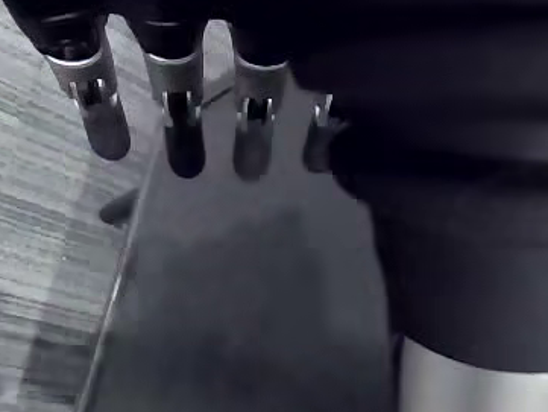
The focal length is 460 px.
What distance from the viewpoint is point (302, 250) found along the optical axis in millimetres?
220

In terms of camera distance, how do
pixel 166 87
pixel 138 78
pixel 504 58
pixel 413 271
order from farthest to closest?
pixel 138 78 → pixel 166 87 → pixel 413 271 → pixel 504 58

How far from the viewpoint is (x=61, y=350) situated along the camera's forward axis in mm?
594

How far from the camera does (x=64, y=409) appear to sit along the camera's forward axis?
0.589 meters

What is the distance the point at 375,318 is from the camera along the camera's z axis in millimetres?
172

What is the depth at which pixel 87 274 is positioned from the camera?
2.047ft

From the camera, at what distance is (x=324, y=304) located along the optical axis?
195mm

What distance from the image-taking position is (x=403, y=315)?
0.230 feet

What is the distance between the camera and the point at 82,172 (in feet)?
2.082

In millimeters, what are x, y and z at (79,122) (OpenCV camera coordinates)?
(-269, -115, 641)

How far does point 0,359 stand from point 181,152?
0.511 metres

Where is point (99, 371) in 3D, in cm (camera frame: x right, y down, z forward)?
(-14.5, 13.7, 37.1)

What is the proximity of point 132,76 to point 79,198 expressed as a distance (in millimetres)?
200

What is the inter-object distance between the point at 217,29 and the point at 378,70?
0.791 m

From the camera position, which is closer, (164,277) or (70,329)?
(164,277)

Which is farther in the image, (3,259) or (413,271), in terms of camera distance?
(3,259)

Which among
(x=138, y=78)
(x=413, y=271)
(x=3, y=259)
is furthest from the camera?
(x=138, y=78)

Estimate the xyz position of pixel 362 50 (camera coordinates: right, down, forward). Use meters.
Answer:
(0.010, -0.017, 0.052)

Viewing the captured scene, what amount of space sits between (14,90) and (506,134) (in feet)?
2.196

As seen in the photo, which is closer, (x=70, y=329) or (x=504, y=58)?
(x=504, y=58)

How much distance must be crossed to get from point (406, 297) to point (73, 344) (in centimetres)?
63.3

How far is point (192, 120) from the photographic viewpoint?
0.177 m

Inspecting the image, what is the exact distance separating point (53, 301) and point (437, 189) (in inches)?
24.94
